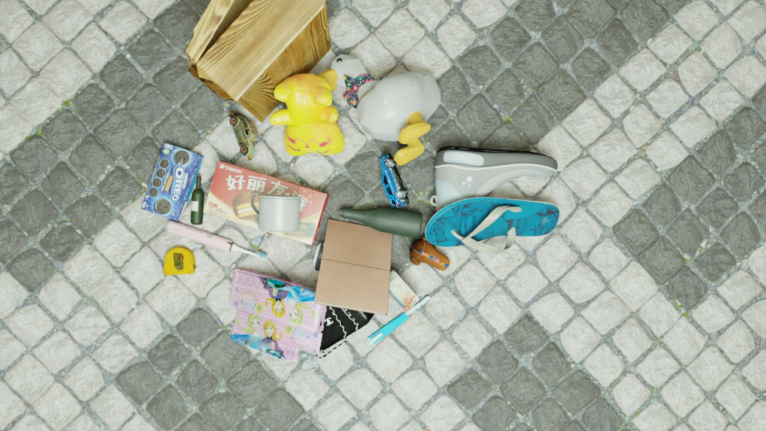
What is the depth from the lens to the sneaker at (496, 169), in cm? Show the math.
Edge pixels: (431, 198), (556, 162)
Physical span across the view ≈ 27.5 cm
Span in the image = √((556 - 431)² + (198 - 162)²) = 130 px
Focal length ≈ 550 px
Distance from the camera = focal length × physical span / span in the image = 550 × 27.5 / 130 = 116.3 cm
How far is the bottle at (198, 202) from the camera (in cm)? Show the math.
Edge pixels: (198, 173), (198, 225)
Physical span across the view ≈ 10.8 cm
Span in the image = 225 - 173 = 52 px
Distance from the camera = focal length × physical span / span in the image = 550 × 10.8 / 52 = 114.2 cm
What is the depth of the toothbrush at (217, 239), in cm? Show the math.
Edge pixels: (166, 225), (267, 258)
Physical span across the view ≈ 22.5 cm
Span in the image = √((267 - 166)² + (258 - 225)²) = 106 px
Distance from the camera = focal length × physical span / span in the image = 550 × 22.5 / 106 = 116.7 cm
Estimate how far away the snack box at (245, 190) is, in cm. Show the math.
Edge pixels: (209, 186), (321, 220)
Physical span across the view ≈ 24.4 cm
Span in the image = √((321 - 209)² + (220 - 186)²) = 117 px
Distance from the camera = focal length × physical span / span in the image = 550 × 24.4 / 117 = 114.7 cm
